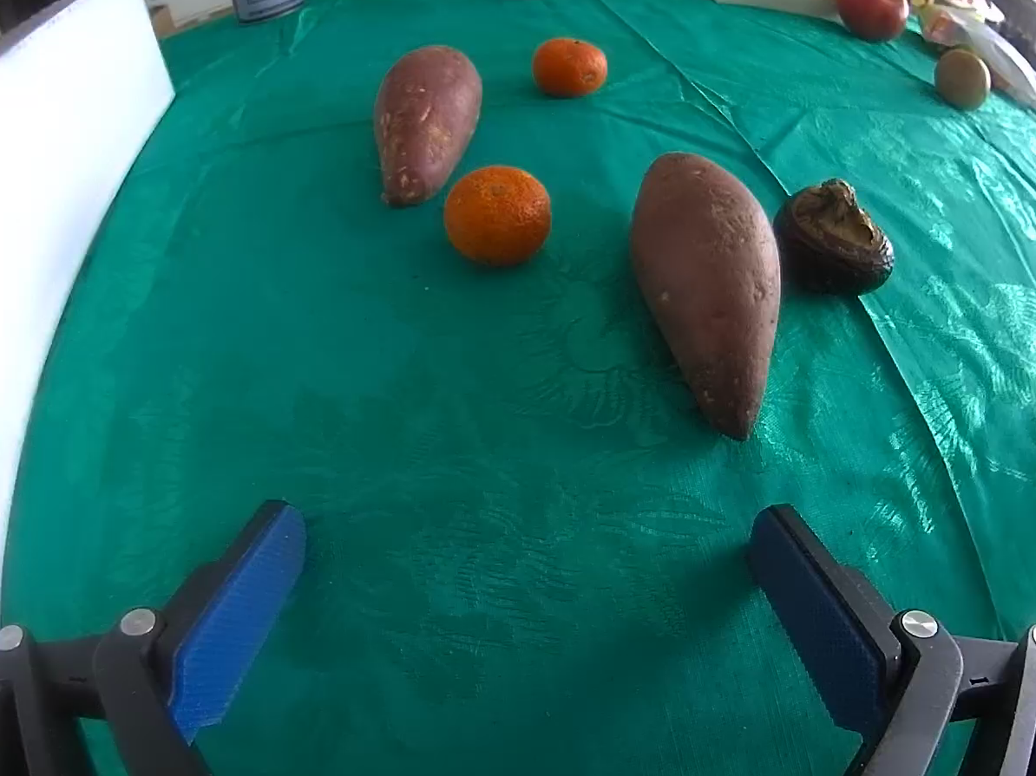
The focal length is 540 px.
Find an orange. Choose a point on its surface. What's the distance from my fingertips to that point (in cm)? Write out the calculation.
Where the fingertips would meet: at (524, 495), depth ≈ 13.1 cm
Orange: at (495, 206), depth ≈ 14.4 cm
Ahead = object depth − fingertip depth = 14.4 − 13.1 = 1.3 cm
Right of the fingertips ≈ -0.8 cm
Down from the fingertips ≈ -7.6 cm
Distance = √(ahead² + right² + down²) = √(1.3² + (-0.8)² + (-7.6)²) = 7.8 cm
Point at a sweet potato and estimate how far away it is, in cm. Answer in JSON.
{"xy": [706, 269], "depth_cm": 12.0}
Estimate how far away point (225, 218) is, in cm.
17.9
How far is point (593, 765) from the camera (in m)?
0.082
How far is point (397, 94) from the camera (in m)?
0.167
